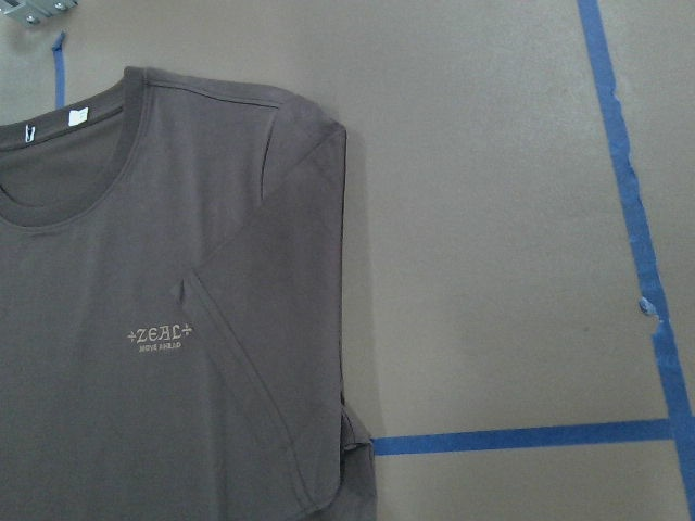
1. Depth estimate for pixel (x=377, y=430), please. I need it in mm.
The depth of pixel (x=377, y=430) is 292 mm.
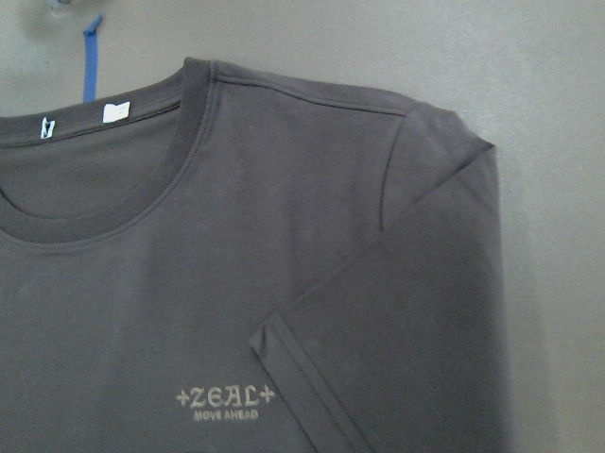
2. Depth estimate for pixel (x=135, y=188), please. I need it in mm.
The depth of pixel (x=135, y=188) is 277 mm.
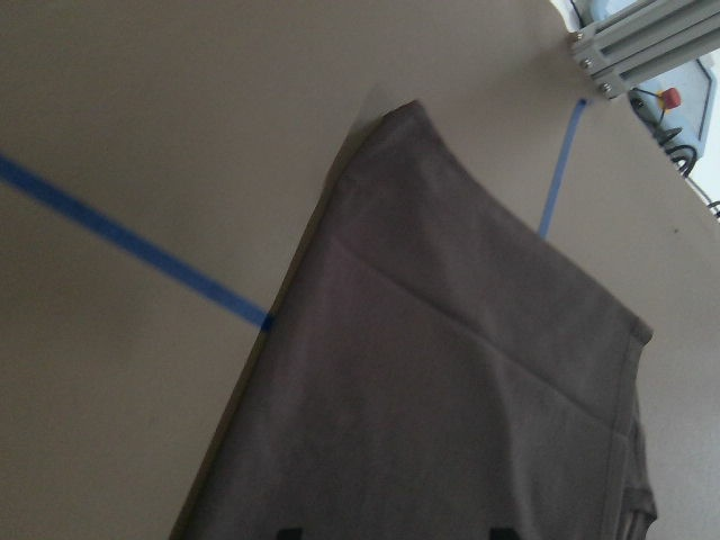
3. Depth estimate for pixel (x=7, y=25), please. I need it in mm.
The depth of pixel (x=7, y=25) is 223 mm.
